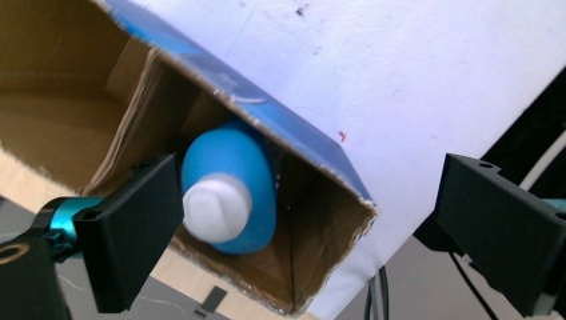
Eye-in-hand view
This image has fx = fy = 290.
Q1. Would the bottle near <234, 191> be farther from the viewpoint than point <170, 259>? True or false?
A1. false

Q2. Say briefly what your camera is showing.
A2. A blue bottle with a white cap sits inside an open cardboard box, with your black gripper fingers on either side of the view.

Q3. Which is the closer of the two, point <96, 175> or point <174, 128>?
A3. point <96, 175>

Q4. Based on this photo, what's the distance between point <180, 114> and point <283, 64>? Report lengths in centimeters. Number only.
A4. 11.8

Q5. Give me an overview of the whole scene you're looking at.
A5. An open cardboard box with a divider takes up the left and middle of your view, and a blue bottle with a white cap stands in one compartment. A white surface lies beside the box, with some cables at the lower right. Your dark gripper fingers reach in from the left and right sides.

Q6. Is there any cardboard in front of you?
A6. Yes, there is.

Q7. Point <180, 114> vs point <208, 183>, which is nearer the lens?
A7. point <208, 183>

